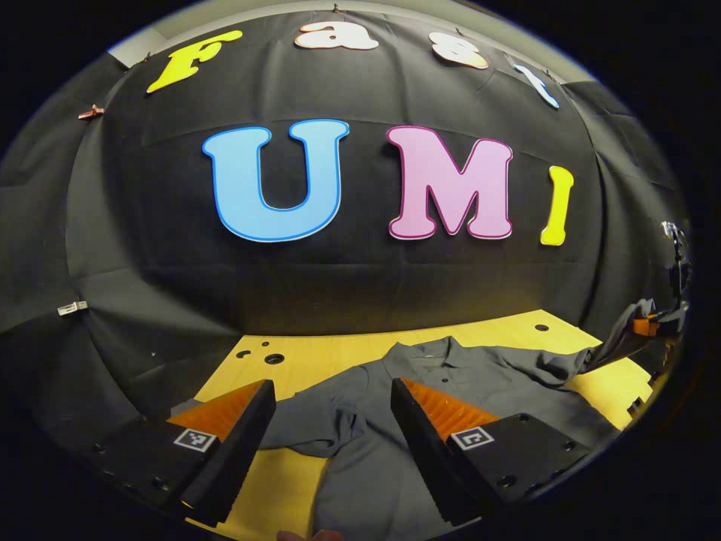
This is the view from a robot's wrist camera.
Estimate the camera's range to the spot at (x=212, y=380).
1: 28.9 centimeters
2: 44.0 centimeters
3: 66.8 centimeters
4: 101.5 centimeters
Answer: 2
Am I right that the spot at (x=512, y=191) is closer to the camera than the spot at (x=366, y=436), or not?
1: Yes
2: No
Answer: 2
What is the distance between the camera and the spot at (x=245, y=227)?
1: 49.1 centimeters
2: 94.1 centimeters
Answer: 1
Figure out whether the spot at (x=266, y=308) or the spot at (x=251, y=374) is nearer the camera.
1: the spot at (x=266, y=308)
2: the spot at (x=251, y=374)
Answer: 2
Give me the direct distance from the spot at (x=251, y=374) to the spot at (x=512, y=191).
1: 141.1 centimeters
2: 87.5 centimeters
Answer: 2
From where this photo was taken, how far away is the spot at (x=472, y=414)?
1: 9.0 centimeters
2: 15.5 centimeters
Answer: 1
